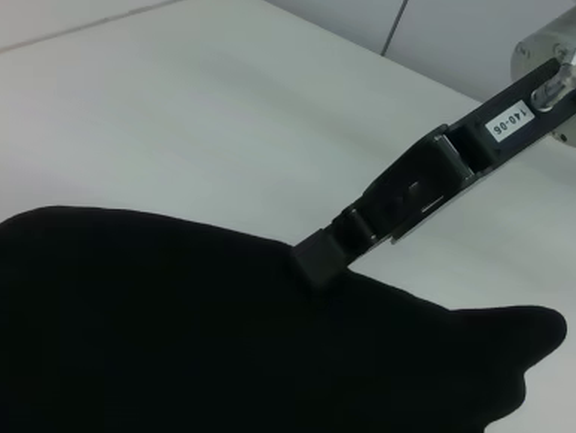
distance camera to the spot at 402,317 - 17 inches
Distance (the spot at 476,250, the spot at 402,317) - 6 inches
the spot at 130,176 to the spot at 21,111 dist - 3 inches
